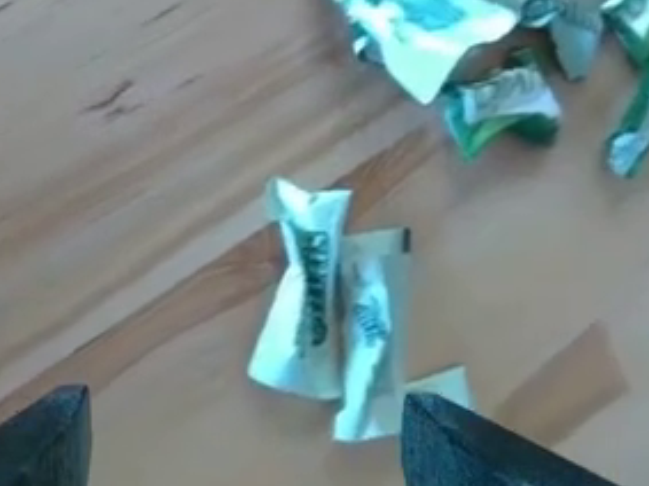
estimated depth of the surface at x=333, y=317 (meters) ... 0.22
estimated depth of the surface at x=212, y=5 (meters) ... 0.20
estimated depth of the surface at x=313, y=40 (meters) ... 0.22
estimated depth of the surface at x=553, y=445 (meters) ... 0.27
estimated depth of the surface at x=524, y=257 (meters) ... 0.26
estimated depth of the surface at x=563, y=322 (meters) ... 0.27
